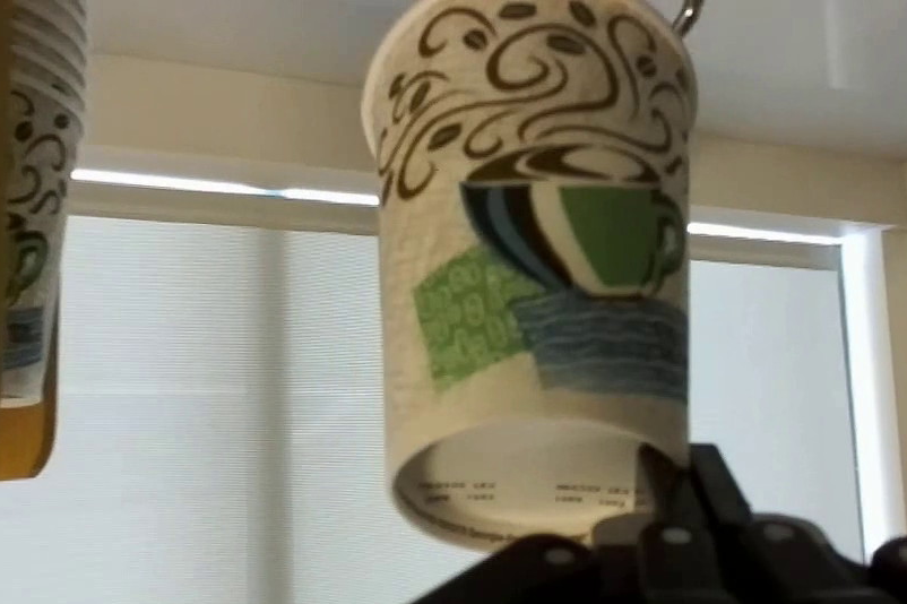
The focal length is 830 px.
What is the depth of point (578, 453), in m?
0.18
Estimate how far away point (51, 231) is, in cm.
30.4
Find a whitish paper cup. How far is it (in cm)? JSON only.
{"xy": [44, 120], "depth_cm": 29.2}
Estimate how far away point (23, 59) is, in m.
0.28
